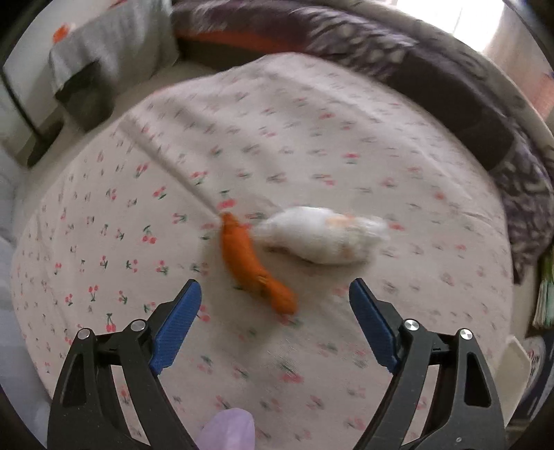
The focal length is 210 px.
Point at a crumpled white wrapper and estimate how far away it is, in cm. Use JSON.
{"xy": [324, 239], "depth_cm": 13.2}
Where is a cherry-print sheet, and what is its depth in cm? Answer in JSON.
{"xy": [103, 215], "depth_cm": 16.3}
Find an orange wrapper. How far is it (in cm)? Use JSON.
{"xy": [255, 267], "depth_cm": 13.3}
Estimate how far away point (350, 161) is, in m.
0.19
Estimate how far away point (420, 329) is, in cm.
6.3
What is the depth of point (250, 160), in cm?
18.7
